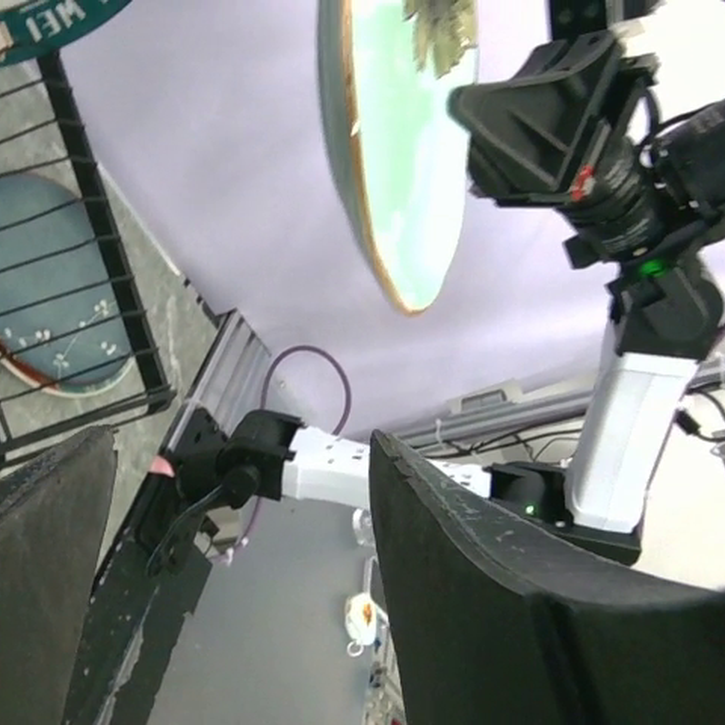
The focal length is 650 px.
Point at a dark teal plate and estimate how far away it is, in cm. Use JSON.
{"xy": [29, 257], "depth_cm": 61.2}
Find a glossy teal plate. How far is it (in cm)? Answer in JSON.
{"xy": [393, 139], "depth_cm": 27.7}
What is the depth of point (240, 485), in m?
0.649
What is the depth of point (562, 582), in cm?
6.5
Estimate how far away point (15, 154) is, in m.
0.671
